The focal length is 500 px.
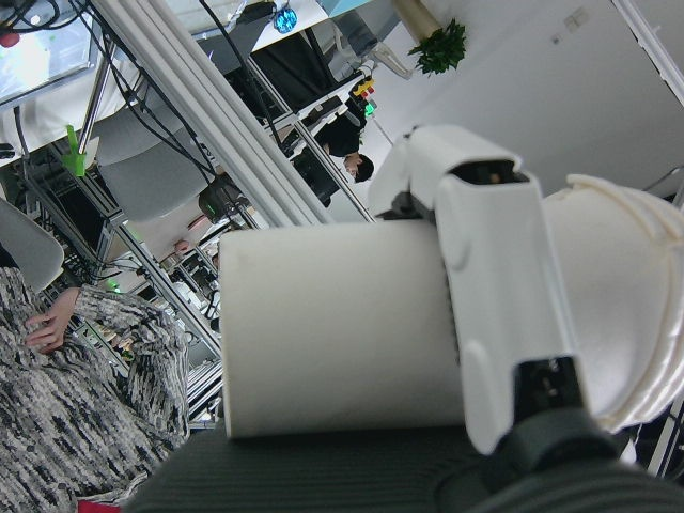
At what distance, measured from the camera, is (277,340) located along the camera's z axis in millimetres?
98

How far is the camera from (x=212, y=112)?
543 mm

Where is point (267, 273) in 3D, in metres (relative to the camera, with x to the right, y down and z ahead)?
(-0.016, 0.003, 0.103)

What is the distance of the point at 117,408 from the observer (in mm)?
1106

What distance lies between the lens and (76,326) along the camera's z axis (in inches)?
49.54

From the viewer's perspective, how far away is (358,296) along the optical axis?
3.94 inches

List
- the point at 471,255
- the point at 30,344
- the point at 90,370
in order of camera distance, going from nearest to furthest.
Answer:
the point at 471,255, the point at 30,344, the point at 90,370

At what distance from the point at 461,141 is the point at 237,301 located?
57mm

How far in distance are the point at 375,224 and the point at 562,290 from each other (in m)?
0.043

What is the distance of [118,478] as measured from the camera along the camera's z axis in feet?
3.522

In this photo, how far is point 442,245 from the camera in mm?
96

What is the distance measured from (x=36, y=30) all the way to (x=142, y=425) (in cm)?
82.9

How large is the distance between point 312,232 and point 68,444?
45.17 inches

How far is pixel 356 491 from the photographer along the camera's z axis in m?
0.084

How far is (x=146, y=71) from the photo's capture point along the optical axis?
539mm

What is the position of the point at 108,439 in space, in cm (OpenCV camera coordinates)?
(-51.4, 39.3, 108.2)

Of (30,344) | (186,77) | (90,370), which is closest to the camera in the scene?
(186,77)

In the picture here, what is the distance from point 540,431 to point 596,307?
0.045m

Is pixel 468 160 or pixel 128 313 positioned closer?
pixel 468 160

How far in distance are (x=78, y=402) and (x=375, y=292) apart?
1.150 m

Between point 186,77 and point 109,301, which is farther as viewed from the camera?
point 109,301

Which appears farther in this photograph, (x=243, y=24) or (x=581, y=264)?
(x=243, y=24)

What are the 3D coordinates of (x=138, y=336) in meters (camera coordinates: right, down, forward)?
(-0.493, 0.183, 1.193)
